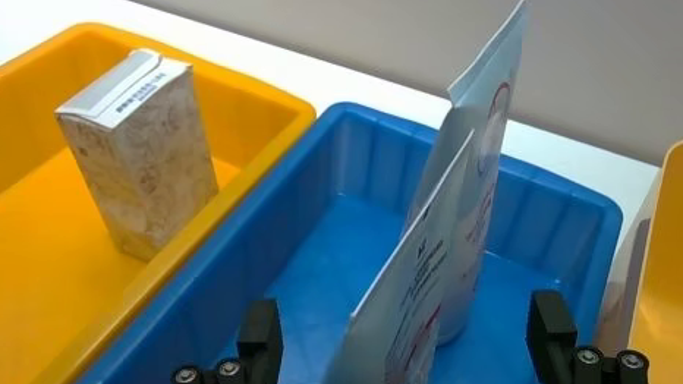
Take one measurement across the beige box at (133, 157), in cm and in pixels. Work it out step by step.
True size ≈ 6.4 cm
Opposite edges: (85, 180), (201, 127)
Size in the image = sqrt((201 - 85)^2 + (180 - 127)^2) = 128 px
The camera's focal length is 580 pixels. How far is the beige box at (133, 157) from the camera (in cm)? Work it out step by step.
Distance = focal length * true size / size in the image = 580 * 6.4 / 128 = 29.0 cm
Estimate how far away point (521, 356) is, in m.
0.324
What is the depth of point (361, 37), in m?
0.474
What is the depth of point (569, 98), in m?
0.448
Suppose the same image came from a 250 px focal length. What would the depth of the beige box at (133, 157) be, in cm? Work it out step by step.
Distance = focal length * true size / size in the image = 250 * 6.4 / 128 = 12.5 cm
